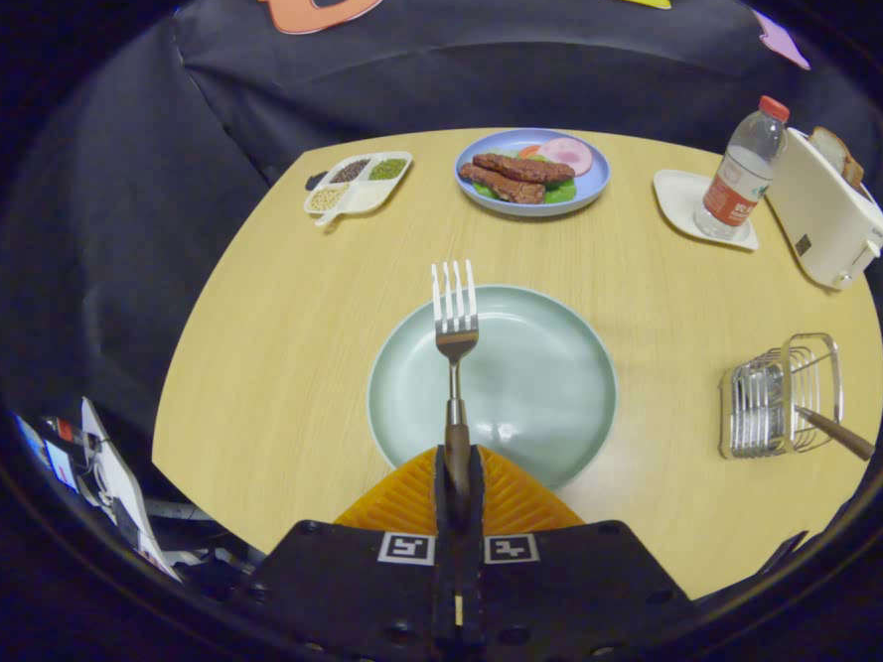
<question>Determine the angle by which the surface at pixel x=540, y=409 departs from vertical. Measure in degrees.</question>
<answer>87</answer>
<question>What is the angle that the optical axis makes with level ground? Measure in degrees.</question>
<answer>64</answer>
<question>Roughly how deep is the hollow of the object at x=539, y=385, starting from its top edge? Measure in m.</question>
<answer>0.019</answer>
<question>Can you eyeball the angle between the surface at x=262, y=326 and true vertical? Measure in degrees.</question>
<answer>90</answer>
